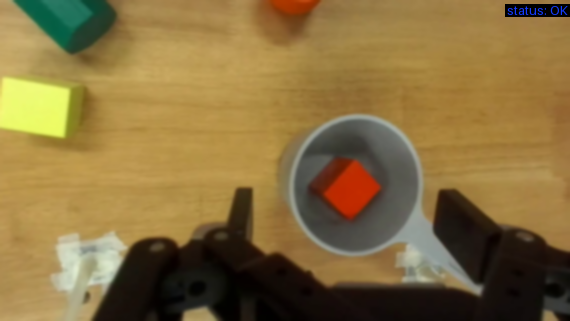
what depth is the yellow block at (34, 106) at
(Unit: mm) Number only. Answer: 201
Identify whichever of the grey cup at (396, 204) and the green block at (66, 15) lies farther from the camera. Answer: grey cup
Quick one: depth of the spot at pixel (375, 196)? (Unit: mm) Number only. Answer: 268
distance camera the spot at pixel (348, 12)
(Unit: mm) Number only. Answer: 270
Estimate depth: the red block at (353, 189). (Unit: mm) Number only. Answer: 248
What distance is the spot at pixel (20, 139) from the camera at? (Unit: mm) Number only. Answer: 226
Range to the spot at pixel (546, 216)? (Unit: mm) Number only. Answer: 335
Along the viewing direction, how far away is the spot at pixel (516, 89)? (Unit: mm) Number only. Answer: 314
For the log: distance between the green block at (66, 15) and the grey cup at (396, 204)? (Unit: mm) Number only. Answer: 226
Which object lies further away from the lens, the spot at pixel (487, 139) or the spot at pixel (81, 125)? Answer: spot at pixel (487, 139)
